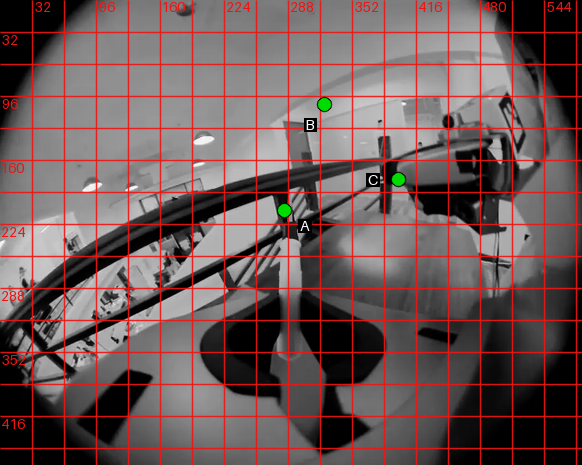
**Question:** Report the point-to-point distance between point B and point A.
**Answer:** 448 centimetres

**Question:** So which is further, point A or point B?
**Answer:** point B

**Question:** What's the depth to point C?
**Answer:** 10 centimetres

